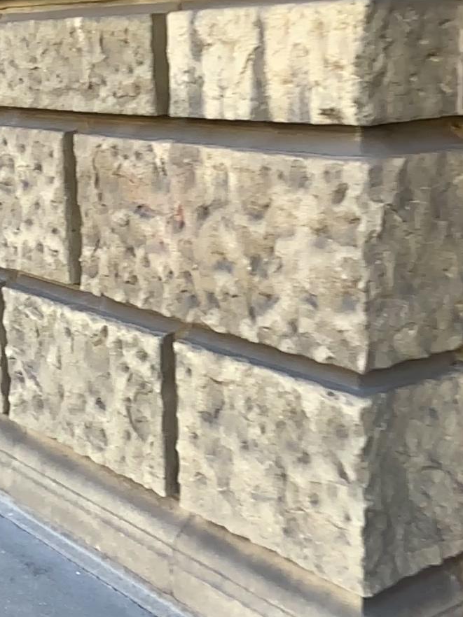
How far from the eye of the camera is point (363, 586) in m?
2.51

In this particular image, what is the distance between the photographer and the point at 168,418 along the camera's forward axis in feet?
9.46

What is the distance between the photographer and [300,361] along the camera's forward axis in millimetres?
2485

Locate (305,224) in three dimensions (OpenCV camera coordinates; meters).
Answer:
(0.16, -0.18, 2.36)

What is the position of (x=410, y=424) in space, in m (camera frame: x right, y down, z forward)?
(0.40, 0.26, 2.54)

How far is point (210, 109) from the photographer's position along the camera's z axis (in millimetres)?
2536

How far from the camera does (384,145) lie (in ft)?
7.84

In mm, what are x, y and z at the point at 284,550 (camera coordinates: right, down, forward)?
(121, 558, 2615)

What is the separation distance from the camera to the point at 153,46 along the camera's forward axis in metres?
2.67

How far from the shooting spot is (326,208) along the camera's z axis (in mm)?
2306

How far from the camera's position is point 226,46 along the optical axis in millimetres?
2460

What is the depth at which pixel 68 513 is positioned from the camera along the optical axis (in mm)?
3345
